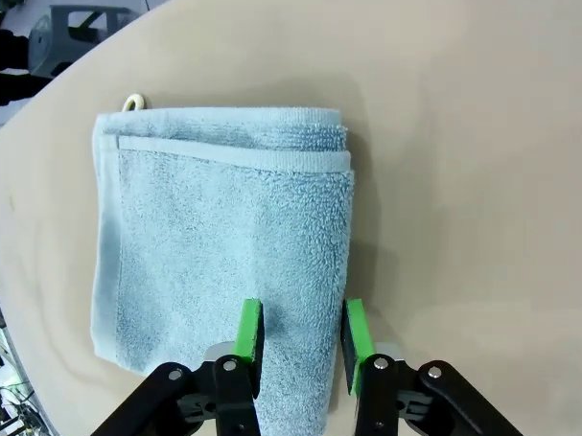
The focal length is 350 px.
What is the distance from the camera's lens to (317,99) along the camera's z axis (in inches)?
6.00

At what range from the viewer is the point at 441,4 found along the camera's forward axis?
11.8cm

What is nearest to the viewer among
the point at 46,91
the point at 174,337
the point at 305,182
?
the point at 305,182

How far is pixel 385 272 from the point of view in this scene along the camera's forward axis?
156mm

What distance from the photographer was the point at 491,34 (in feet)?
0.369

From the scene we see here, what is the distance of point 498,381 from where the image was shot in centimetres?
13.9

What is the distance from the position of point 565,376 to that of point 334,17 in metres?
0.209

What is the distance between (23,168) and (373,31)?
1.253 ft

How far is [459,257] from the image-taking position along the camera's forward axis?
0.139 metres

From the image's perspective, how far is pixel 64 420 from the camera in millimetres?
471

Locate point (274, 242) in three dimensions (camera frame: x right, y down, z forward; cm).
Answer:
(-0.7, 1.0, 14.1)

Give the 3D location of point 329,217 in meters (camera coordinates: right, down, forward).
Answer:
(0.015, 0.000, 0.134)

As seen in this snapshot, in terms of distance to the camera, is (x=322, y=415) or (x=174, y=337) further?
(x=174, y=337)

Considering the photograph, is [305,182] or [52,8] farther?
[52,8]

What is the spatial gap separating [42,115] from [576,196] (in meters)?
0.406

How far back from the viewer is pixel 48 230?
11.77 inches

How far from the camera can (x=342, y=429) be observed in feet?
0.616

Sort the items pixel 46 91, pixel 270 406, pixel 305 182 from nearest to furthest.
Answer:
pixel 305 182
pixel 270 406
pixel 46 91

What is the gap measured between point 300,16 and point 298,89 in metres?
0.037

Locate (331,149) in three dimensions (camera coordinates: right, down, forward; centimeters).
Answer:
(1.6, -2.7, 13.4)

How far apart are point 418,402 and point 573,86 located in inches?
5.38

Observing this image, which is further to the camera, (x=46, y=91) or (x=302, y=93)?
(x=46, y=91)

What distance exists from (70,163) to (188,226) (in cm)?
17.0
